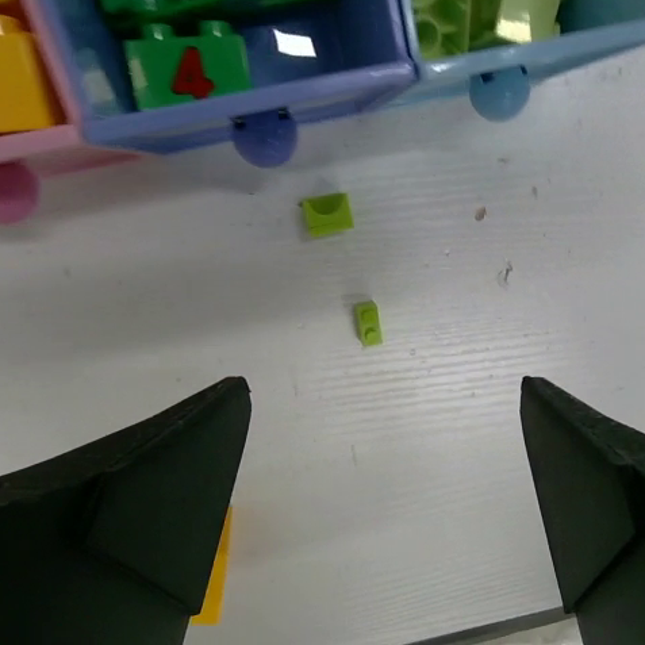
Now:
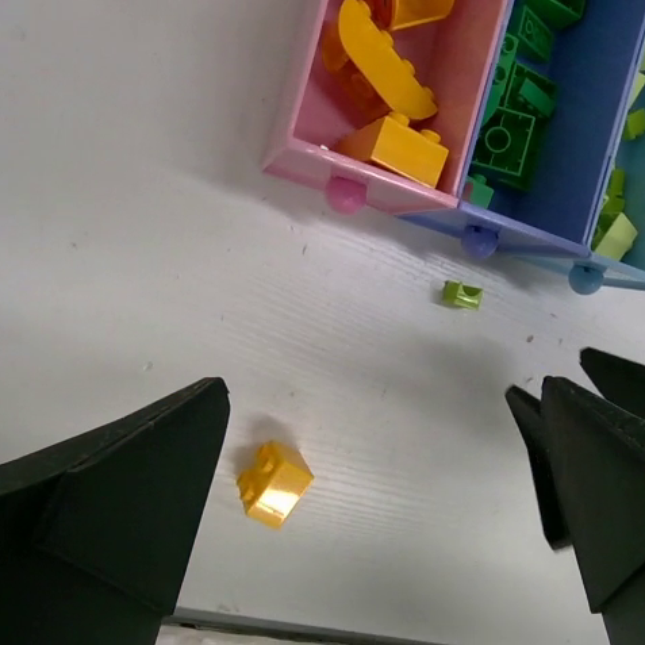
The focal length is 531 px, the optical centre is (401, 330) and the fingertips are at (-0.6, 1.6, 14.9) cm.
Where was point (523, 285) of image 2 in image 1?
[428, 142]
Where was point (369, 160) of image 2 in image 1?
out of view
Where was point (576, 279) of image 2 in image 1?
[481, 98]
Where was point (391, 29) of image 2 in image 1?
out of view
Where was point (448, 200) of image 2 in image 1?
[72, 138]
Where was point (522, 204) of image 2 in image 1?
[342, 17]
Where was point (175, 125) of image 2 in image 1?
out of view
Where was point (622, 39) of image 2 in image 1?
out of view
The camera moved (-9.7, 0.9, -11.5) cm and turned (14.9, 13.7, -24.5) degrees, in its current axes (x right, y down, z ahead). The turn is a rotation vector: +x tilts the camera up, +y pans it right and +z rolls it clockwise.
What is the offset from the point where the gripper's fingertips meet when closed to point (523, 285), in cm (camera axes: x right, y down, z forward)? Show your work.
In image 1: (428, 142)
Lens distortion: small
Without the rotation = (428, 142) rotated by (-14.9, -13.7, 24.5) degrees = (349, 284)
Parallax in x = 349 - 523 = -174 px
Pixels from centre = 349 - 401 = -52 px
Depth = (focal length * move right - pixels from centre * move ahead) / parallax = (531 * (-9.7) - (-52) * (-11.5)) / (-174) = (-5150.7 - 598) / (-174) = -5748.7 / (-174) = 33.0 cm
Right of the camera = (x - centre x) * depth / focal length = (523 - 401) * 33.0 / 531 = 7.6 cm
Down from the camera = (y - centre y) * depth / focal length = (285 - 330) * 33.0 / 531 = -2.8 cm
From the fingertips = (right, down, depth) - fingertips = (7.6, -2.8, 33.0) - (-0.6, 1.6, 14.9) = (8.2, -4.4, 18.1) cm
Between the fingers? no
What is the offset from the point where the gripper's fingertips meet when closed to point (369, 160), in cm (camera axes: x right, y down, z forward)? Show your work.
In image 1: out of view, so can't triangulate
Depth by eye: about 21.4 cm
Right of the camera = (x - centre x) * depth / focal length = (369 - 401) * 21.4 / 531 = -1.3 cm
Down from the camera = (y - centre y) * depth / focal length = (160 - 330) * 21.4 / 531 = -6.9 cm
From the fingertips = (right, down, depth) - fingertips = (-1.3, -6.9, 21.4) - (-0.6, 1.6, 14.9) = (-0.7, -8.5, 6.5) cm
Between the fingers? no
